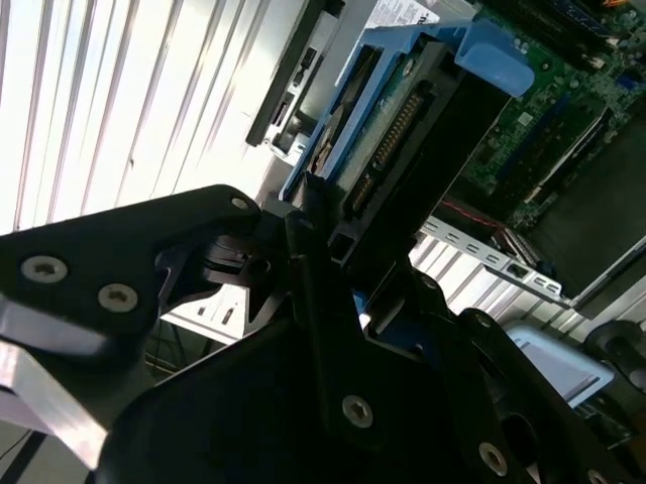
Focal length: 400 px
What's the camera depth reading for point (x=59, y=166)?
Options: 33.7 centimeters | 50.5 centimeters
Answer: 50.5 centimeters
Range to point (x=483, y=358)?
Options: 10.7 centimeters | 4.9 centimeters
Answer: 10.7 centimeters
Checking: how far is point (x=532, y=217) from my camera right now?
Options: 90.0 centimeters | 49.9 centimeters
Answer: 49.9 centimeters
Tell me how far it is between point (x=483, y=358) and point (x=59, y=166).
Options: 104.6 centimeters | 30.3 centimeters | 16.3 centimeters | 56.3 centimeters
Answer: 56.3 centimeters
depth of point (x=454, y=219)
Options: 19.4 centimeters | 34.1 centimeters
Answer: 34.1 centimeters
